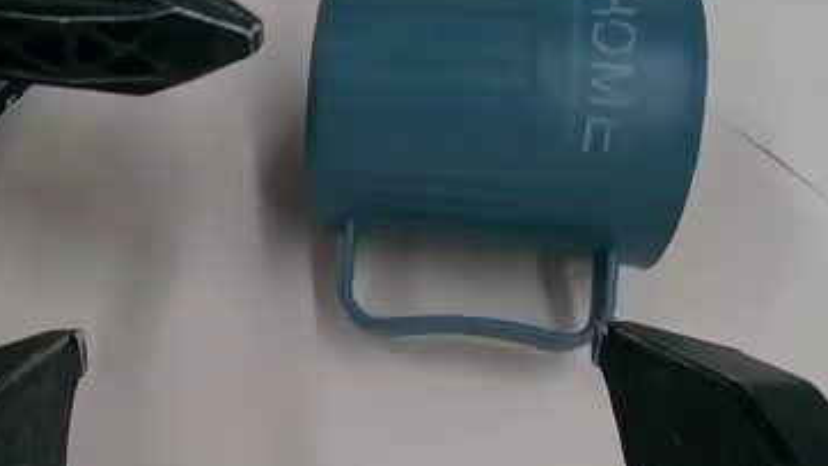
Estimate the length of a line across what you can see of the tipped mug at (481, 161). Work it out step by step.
Physical span: about 9.4 cm
Edge pixels: (307, 157), (695, 166)
Apparent span = sqrt((695 - 307)^2 + (166 - 157)^2) = 388 px
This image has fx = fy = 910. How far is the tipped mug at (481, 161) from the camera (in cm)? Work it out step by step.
Distance from the camera = focal length * physical span / apparent span = 910 * 9.4 / 388 = 22.0 cm
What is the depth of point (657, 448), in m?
0.087
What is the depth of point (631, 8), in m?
0.217
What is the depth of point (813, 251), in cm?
27.0
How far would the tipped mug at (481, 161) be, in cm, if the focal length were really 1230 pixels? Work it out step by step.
Distance from the camera = focal length * physical span / apparent span = 1230 * 9.4 / 388 = 29.8 cm
